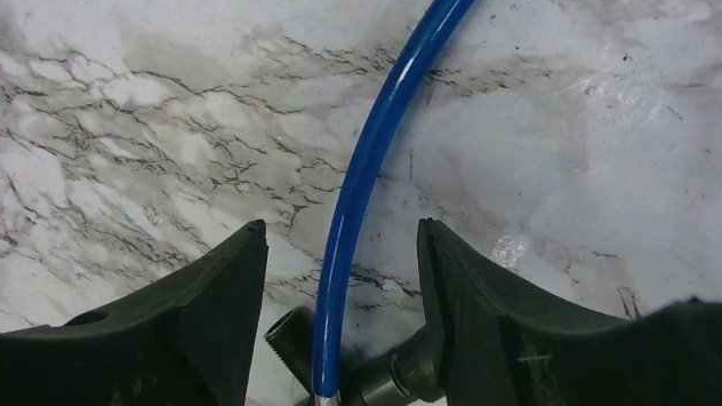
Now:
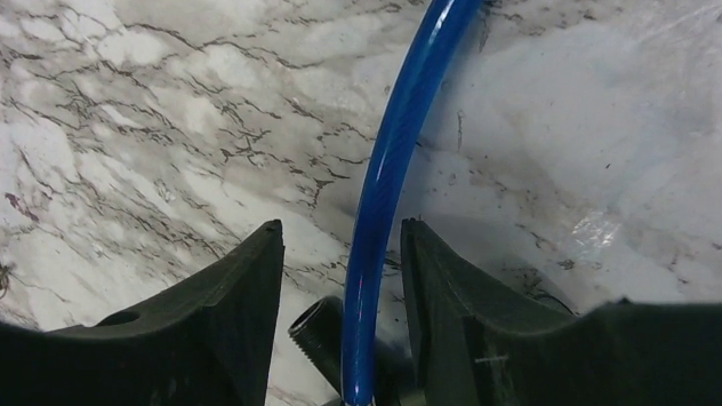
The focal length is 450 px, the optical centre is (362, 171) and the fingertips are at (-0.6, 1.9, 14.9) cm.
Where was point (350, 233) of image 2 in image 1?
[321, 249]
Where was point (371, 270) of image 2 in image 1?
[342, 277]
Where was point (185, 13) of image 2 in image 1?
[189, 65]
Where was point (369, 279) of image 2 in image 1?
[339, 286]
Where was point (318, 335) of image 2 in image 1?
[290, 339]
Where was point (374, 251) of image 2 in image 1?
[344, 260]
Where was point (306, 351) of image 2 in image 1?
[280, 353]
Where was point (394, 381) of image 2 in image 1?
[355, 378]
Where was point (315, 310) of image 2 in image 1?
[288, 318]
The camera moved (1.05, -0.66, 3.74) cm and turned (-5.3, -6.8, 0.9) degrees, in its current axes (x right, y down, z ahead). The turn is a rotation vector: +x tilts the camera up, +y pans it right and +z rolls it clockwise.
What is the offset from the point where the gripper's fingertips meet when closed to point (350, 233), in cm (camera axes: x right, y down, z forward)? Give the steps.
Match in image 1: (321, 249)
Lens distortion: small
With the camera's turn undone = (321, 249) rotated by (5.3, 6.8, -0.9) degrees = (376, 207)
Parallax in x = 376 − 350 = 26 px
Pixels from centre = 376 − 362 = 14 px
Depth = (focal length × move right − pixels from centre × move ahead) ÷ parallax = (450 × 1.05 − 14 × 3.74) ÷ 26 = (472.5 − 52.36) ÷ 26 = 420.14 ÷ 26 = 16.2 cm
Right of the camera = (x − centre x) × depth ÷ focal length = (350 − 362) × 16.2 ÷ 450 = -0.4 cm
Down from the camera = (y − centre y) × depth ÷ focal length = (233 − 171) × 16.2 ÷ 450 = 2.2 cm
Offset = (right, down, depth) − fingertips = (-0.4, 2.2, 16.2) − (-0.6, 1.9, 14.9) = (0.2, 0.3, 1.3) cm
Between the fingers? maybe
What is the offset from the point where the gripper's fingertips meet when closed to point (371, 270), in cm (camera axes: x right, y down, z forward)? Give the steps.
Match in image 1: (342, 277)
Lens distortion: small
With the camera's turn undone = (342, 277) rotated by (5.3, 6.8, -0.9) degrees = (397, 234)
Parallax in y = 234 − 270 = -36 px
Pixels from centre = 234 − 171 = 63 px
Depth = (focal length × move down − pixels from centre × move ahead) ÷ parallax = (450 × (-0.66) − 63 × 3.74) ÷ (-36) = (-297 − 235.62) ÷ (-36) = -532.62 ÷ (-36) = 14.8 cm
Right of the camera = (x − centre x) × depth ÷ focal length = (371 − 362) × 14.8 ÷ 450 = 0.3 cm
Down from the camera = (y − centre y) × depth ÷ focal length = (270 − 171) × 14.8 ÷ 450 = 3.3 cm
Offset = (right, down, depth) − fingertips = (0.3, 3.3, 14.8) − (-0.6, 1.9, 14.9) = (0.9, 1.4, -0.1) cm
Between the fingers? yes
